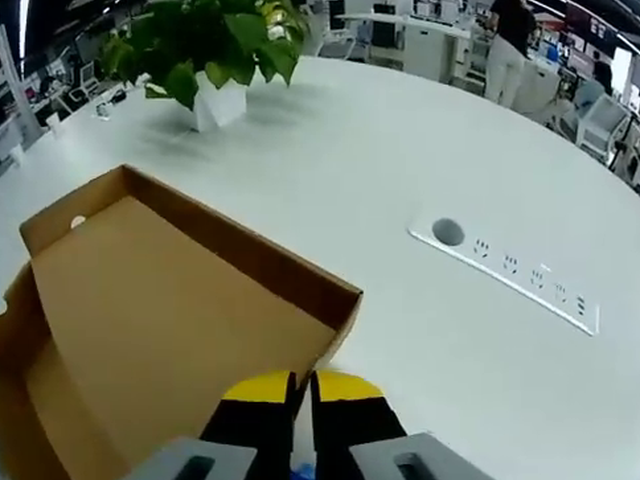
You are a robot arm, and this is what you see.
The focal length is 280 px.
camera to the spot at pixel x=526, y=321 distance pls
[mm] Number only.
224
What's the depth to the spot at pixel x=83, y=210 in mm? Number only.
229
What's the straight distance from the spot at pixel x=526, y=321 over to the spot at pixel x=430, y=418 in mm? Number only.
147
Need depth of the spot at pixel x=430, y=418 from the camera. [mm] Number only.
179
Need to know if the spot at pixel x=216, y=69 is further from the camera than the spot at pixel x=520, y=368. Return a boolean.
True
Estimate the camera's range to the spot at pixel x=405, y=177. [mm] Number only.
364
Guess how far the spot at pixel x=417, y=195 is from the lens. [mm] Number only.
342
